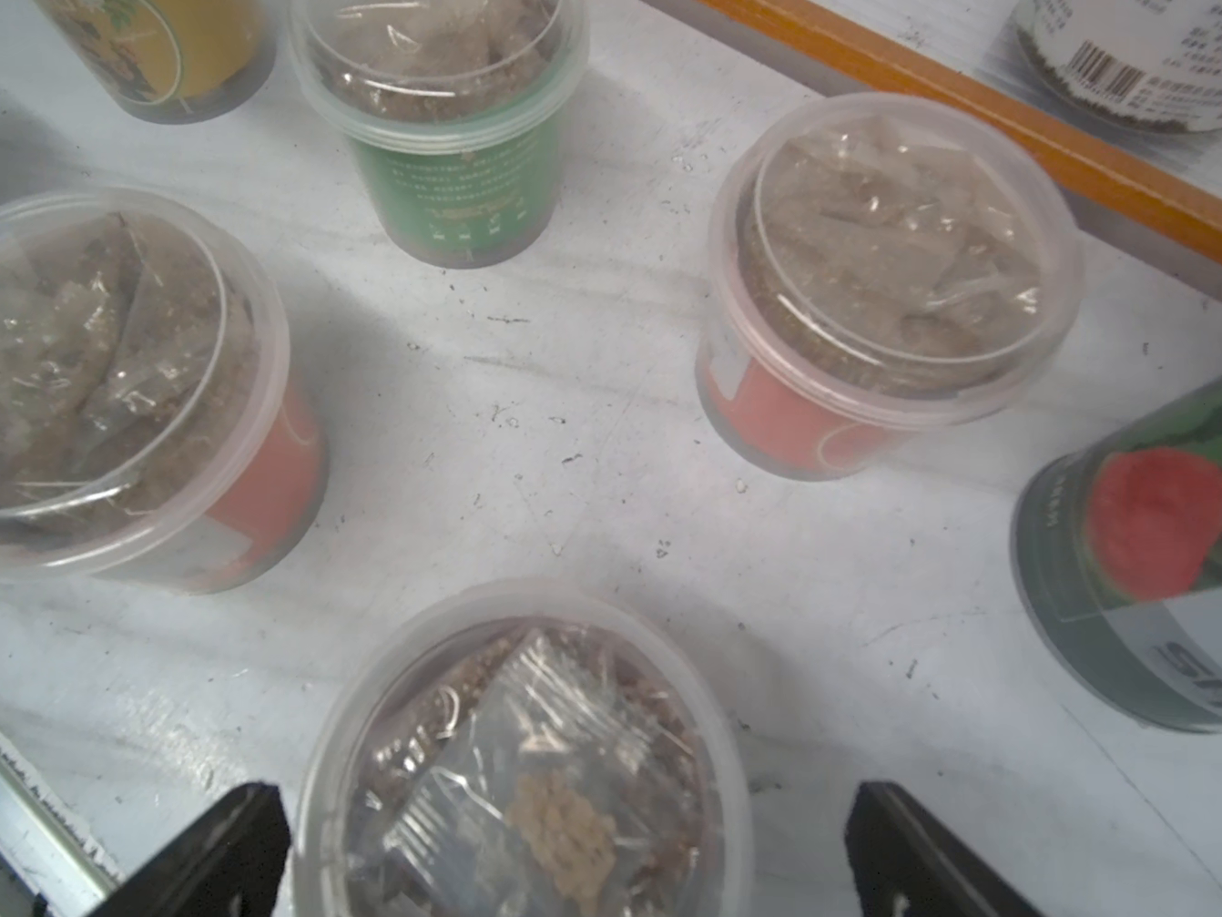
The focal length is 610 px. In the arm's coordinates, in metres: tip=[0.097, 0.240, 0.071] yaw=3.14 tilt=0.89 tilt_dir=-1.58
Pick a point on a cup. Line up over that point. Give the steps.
Cup: pixel (521, 751)
Spot straight below the gripper: (575, 815)
Gap right in the picture: about -0.008 m
Gap up in the picture: about 0.009 m
Picture right, in the arm's axes = (cos(yaw), sin(yaw)) = (cos(3.14), sin(3.14)) = (-1.000, 0.002)
Picture up, in the arm's axes = (-sin(yaw), cos(yaw)) = (-0.002, -1.000)
Move = gap right * picture right + gap up * picture up = -0.008 * (-1.000, 0.002) + 0.009 * (-0.002, -1.000) = (0.008, -0.009) m
Goal = tip + move = (0.097, 0.240) + (0.008, -0.009) = (0.105, 0.231) m
Distance to move = sqrt(0.008^2 + (-0.009)^2) = 0.012 m
Already lined up (within 0.02 m)? 0.012 < 0.02, so yes
